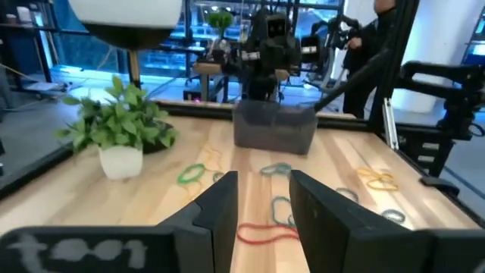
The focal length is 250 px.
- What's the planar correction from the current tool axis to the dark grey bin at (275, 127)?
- right by 58 mm, down by 109 mm
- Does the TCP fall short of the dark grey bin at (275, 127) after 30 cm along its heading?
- yep
